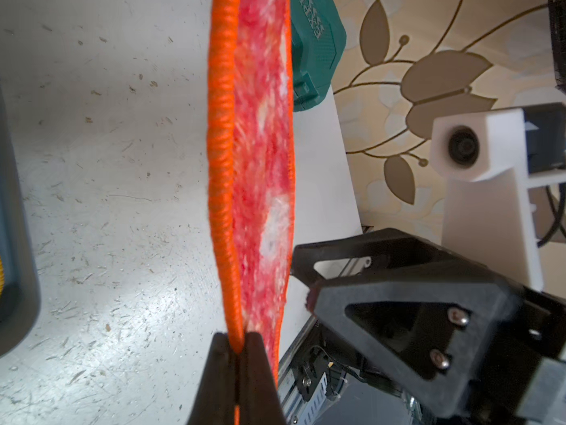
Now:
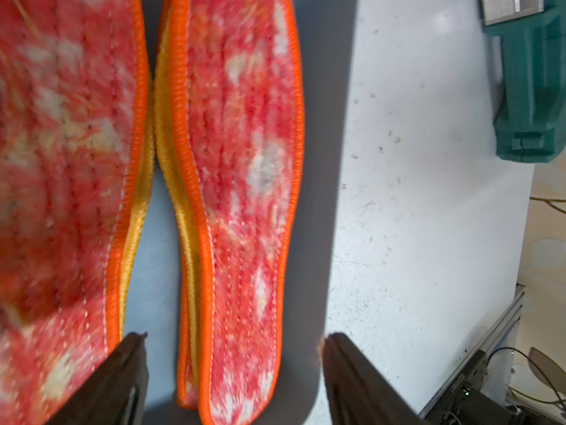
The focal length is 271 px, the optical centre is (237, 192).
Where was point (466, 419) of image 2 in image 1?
[331, 346]
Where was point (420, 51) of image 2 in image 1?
[157, 11]
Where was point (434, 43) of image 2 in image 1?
[173, 6]
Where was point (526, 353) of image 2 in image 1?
hidden
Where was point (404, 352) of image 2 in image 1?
hidden
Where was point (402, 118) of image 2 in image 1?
[153, 65]
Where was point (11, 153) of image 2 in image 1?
out of view
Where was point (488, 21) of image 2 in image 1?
out of view
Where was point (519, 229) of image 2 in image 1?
[344, 175]
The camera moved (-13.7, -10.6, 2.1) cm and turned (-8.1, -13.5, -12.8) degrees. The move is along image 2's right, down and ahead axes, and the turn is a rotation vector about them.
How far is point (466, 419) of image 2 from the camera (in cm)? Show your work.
In image 1: (331, 346)
Lens distortion: small, but non-square pixels can throw off triangulation
Estimated depth: about 40.1 cm
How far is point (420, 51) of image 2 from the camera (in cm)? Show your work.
In image 1: (157, 11)
Lens distortion: small, but non-square pixels can throw off triangulation
Estimated depth: about 24.0 cm
